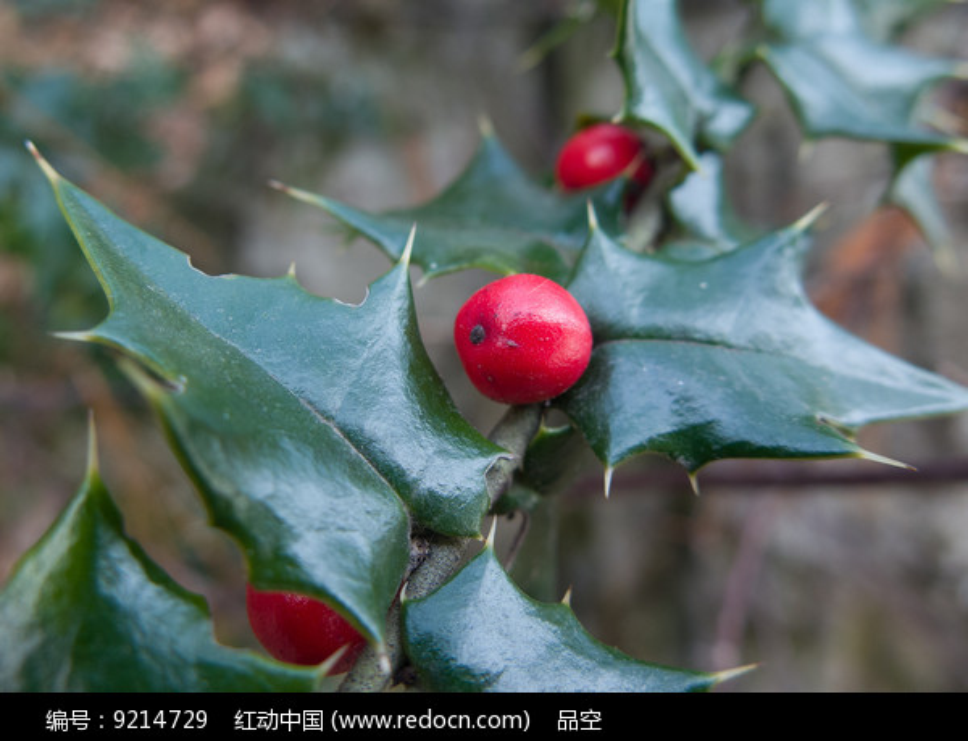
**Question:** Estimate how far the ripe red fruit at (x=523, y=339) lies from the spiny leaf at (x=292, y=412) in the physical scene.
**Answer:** Approximately 1.7 cm.

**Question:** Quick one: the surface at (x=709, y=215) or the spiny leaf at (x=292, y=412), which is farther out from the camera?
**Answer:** The farther one is the surface at (x=709, y=215).

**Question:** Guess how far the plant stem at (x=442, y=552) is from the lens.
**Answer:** 6.3 cm.

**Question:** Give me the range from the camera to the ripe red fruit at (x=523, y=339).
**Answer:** 6.6 cm from the camera.

